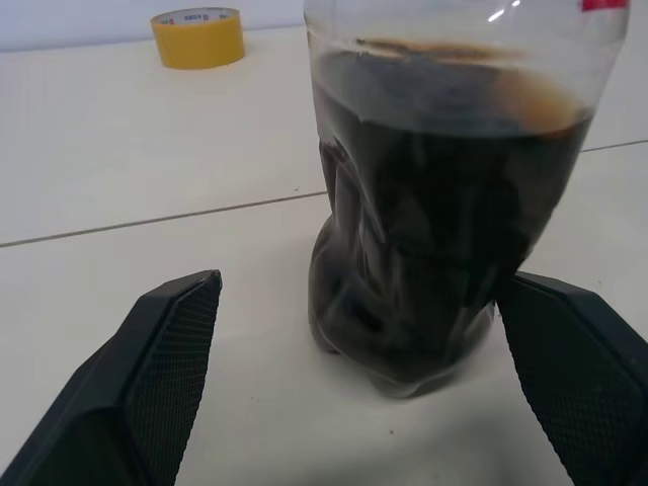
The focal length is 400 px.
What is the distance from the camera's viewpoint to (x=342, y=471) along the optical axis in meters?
0.102

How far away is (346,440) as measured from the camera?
10.8 centimetres

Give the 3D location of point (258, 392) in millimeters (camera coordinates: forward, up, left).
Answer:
(116, -42, 19)

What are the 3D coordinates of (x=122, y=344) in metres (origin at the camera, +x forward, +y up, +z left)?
(0.064, -0.016, 0.033)

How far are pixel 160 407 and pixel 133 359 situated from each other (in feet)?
0.034

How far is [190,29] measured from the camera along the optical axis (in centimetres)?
35.2

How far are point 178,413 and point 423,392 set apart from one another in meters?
0.073

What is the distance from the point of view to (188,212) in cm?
19.4

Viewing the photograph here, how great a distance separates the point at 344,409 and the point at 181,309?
0.062 metres

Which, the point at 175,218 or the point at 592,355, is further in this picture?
the point at 175,218

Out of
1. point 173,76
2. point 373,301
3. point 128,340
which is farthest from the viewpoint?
point 173,76

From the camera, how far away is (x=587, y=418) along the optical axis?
67mm

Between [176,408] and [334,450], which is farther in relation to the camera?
[334,450]

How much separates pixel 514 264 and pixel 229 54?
377mm

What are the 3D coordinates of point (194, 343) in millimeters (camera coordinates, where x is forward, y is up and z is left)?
(82, -20, 26)

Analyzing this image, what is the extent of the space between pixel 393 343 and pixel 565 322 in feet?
0.115

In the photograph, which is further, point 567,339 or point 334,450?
point 334,450

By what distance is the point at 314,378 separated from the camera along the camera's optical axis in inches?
4.77

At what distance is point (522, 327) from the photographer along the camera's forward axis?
0.275 feet

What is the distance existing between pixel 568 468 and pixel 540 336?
2.4 cm

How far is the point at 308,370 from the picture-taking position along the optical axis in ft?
0.404

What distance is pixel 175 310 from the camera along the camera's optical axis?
2.86 inches

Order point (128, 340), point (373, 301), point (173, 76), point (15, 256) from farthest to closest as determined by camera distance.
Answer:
1. point (173, 76)
2. point (15, 256)
3. point (373, 301)
4. point (128, 340)
